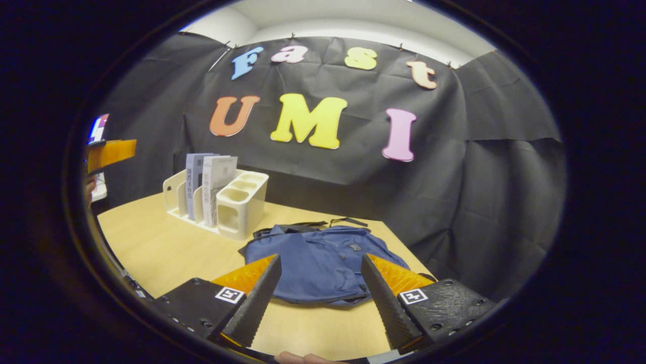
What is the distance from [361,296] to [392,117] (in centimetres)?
82.3

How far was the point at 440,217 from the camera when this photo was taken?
2.275 ft

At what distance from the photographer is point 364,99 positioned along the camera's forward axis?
70.0 cm

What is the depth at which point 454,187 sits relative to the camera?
2.096ft

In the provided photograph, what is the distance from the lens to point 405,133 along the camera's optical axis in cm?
66.4

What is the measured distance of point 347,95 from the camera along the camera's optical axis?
2.314 ft

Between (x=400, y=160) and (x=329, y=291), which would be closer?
(x=329, y=291)

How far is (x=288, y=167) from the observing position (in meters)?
0.774

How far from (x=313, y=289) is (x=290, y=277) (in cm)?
5.4

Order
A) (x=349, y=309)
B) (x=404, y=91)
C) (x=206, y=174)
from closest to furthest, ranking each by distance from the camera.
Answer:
(x=349, y=309) < (x=206, y=174) < (x=404, y=91)

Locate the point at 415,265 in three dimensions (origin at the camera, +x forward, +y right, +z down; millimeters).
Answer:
(435, 313, 254)

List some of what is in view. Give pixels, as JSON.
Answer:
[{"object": "tabletop", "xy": [162, 253]}]

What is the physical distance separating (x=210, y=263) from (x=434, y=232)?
97.5cm

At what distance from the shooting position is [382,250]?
45.5 cm

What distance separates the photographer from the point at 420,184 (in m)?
0.723

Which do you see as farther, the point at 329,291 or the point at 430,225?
the point at 430,225

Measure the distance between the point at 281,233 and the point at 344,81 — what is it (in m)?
0.905

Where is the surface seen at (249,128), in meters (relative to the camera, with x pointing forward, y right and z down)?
(0.766, -0.380, -0.417)
